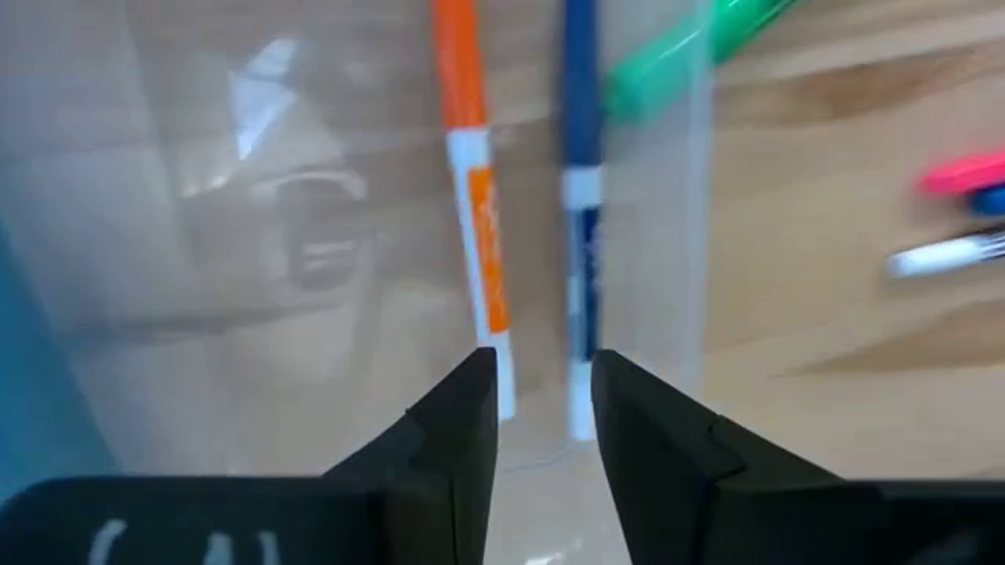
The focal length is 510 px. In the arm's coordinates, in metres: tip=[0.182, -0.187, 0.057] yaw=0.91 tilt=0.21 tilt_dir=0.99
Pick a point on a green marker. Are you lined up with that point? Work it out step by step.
Green marker: at (647, 79)
Where the gripper would land: (503, 292)
Offset right in the picture ≈ 0.040 m
Offset up in the picture ≈ 0.063 m
Picture right, in the arm's axes = (cos(yaw), sin(yaw)) = (cos(0.91), sin(0.91)) = (0.614, 0.790)
Picture up, in the arm's axes = (-sin(yaw), cos(yaw)) = (-0.790, 0.614)
Move = offset right × picture right + offset up × picture up = 0.040 × (0.614, 0.790) + 0.063 × (-0.790, 0.614) = (-0.025, 0.070) m
New position = tip + move = (0.182, -0.187) + (-0.025, 0.070) = (0.157, -0.117) m
Distance to move = √((-0.025)² + 0.070²) = 0.074 m
Lined up (within 0.02 m)? 0.074 ≥ 0.02, so no
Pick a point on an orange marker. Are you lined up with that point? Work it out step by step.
Orange marker: at (473, 211)
Where the gripper would land: (503, 292)
Offset right in the picture ≈ -0.009 m
Offset up in the picture ≈ 0.026 m
Picture right, in the arm's axes = (cos(yaw), sin(yaw)) = (cos(0.91), sin(0.91)) = (0.614, 0.790)
Picture up, in the arm's axes = (-sin(yaw), cos(yaw)) = (-0.790, 0.614)
Move = offset right × picture right + offset up × picture up = -0.009 × (0.614, 0.790) + 0.026 × (-0.790, 0.614) = (-0.026, 0.009) m
New position = tip + move = (0.182, -0.187) + (-0.026, 0.009) = (0.156, -0.178) m
Distance to move = √((-0.026)² + 0.009²) = 0.028 m
Lined up (within 0.02 m)? 0.028 ≥ 0.02, so no
